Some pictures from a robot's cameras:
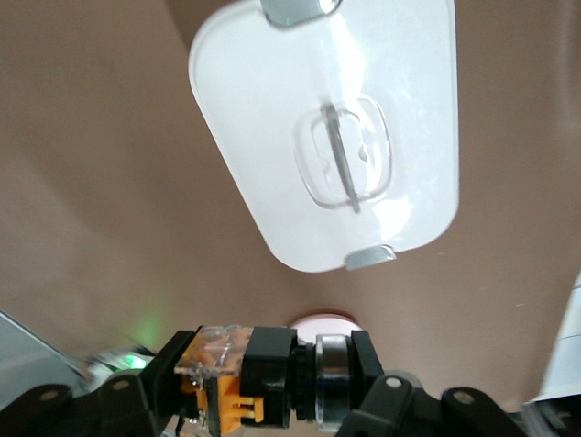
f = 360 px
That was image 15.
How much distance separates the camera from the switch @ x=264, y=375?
0.121m
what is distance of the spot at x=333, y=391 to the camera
0.121m
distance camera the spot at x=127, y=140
0.515m
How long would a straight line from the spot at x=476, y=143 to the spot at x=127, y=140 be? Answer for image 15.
0.523m
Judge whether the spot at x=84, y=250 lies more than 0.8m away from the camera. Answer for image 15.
no
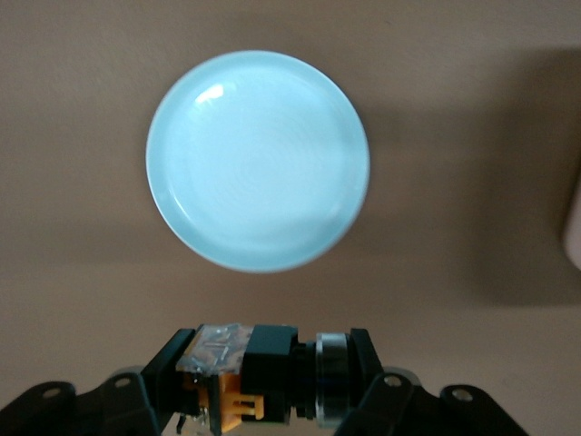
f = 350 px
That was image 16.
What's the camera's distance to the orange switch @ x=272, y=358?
0.125m
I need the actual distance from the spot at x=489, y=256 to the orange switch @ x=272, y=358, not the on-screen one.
0.316m
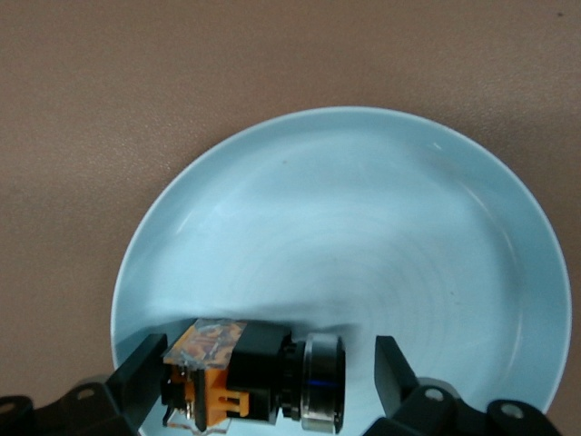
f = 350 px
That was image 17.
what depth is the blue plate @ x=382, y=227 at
0.150m
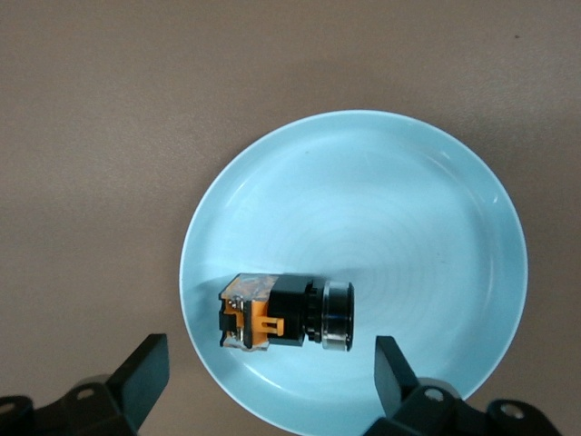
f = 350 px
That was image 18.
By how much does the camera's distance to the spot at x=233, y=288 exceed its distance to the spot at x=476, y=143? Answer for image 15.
0.186m
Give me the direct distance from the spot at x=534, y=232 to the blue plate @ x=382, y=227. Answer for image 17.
0.059m
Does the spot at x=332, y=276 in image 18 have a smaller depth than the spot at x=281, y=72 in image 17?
no
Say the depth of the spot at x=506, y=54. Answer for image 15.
0.460m
